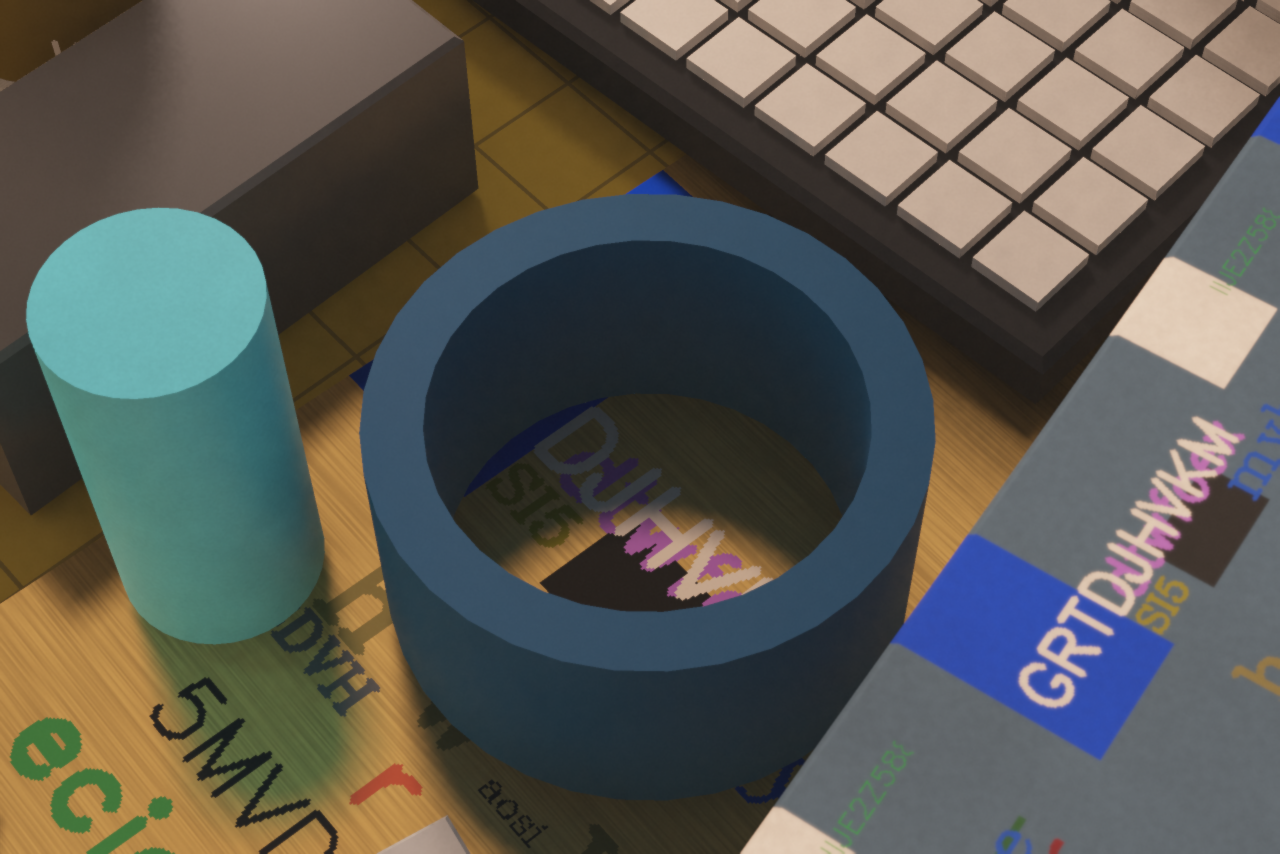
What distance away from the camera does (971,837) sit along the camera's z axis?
7.41 inches

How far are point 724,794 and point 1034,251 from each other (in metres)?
0.125

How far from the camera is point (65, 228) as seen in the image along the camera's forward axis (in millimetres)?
423

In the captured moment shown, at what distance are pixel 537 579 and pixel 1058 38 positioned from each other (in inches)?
6.33

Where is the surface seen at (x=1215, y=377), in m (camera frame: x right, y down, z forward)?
(0.053, -0.005, 0.213)

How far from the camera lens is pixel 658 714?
1.246 feet

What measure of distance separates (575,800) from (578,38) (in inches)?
6.66

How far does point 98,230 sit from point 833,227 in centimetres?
15.3

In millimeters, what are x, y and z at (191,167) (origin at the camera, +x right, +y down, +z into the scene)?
(-83, -48, 431)

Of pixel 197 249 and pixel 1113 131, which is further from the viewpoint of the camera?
pixel 1113 131

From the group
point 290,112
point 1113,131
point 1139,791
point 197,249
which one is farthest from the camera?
point 1113,131

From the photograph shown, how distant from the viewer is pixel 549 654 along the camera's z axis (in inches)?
14.54

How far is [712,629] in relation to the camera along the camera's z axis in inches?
14.63

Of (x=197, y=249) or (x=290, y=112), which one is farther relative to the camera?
(x=290, y=112)

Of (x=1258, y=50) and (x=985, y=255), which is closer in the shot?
(x=985, y=255)

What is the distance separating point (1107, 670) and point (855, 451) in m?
0.221

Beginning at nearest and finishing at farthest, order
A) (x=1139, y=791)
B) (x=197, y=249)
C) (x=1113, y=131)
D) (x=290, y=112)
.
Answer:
(x=1139, y=791)
(x=197, y=249)
(x=290, y=112)
(x=1113, y=131)

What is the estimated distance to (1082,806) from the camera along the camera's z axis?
0.622 feet

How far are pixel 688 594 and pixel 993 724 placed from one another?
0.238 meters

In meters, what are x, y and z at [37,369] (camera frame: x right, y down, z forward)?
(-0.108, -0.010, 0.416)

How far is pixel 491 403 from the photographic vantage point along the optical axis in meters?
0.434

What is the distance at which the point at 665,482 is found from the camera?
444mm

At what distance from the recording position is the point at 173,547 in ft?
1.302
